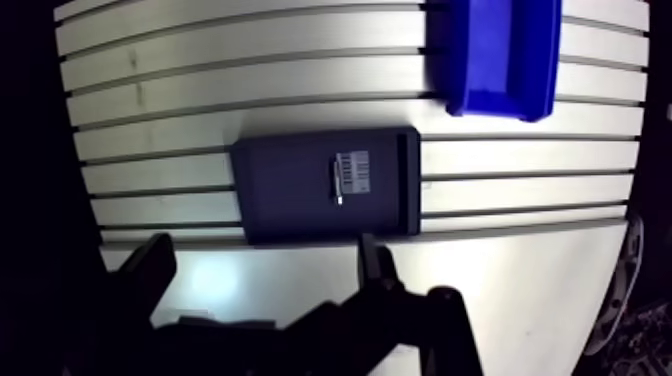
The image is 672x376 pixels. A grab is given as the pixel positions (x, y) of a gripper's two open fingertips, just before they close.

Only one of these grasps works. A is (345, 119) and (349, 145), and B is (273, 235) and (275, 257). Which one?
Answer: A

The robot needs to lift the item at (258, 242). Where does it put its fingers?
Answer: [[333, 231], [335, 253]]

